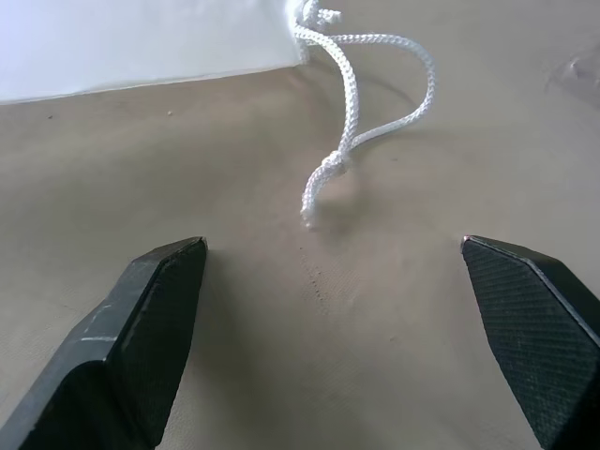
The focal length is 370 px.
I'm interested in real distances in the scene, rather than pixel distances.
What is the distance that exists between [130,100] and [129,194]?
34 millimetres

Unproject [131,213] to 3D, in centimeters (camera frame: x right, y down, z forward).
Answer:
(-4.7, -0.3, 10.2)

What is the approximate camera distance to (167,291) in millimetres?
72

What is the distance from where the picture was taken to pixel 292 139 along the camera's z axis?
0.396 ft

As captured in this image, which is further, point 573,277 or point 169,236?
point 169,236

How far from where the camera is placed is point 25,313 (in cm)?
8.6

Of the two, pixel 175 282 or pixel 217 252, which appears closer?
pixel 175 282

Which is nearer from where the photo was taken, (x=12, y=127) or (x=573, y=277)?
(x=573, y=277)

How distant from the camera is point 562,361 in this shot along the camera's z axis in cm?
6.2

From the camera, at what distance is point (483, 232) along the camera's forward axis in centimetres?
11.7

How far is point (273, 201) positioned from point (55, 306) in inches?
2.44

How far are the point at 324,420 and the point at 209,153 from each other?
0.081 metres

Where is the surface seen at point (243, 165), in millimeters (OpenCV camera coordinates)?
(-19, -18, 115)

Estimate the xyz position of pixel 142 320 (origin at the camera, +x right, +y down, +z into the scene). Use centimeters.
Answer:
(-2.8, 1.7, 6.4)

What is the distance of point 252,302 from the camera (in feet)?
0.321

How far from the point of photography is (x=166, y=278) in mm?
72

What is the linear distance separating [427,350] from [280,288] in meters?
0.042

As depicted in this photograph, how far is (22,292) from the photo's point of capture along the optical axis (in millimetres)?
88

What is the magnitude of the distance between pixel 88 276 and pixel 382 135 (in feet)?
0.326

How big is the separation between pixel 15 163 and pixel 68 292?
1.67 inches

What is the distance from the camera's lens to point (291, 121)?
0.123 metres
